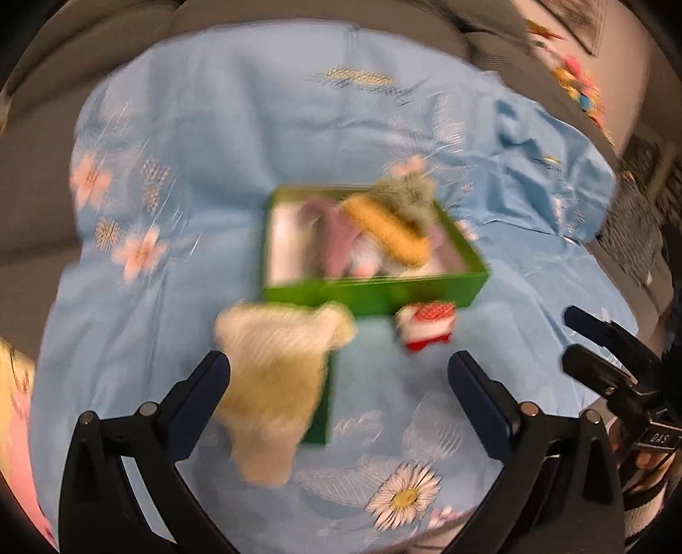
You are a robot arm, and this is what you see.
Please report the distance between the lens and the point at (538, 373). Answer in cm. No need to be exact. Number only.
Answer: 28
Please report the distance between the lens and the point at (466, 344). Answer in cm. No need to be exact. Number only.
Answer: 30
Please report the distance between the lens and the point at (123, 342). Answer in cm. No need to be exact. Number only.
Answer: 23
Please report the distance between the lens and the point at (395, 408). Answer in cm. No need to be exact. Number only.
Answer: 24
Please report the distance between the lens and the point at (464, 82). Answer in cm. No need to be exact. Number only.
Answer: 35
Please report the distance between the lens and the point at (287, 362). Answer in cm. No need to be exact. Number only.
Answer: 19
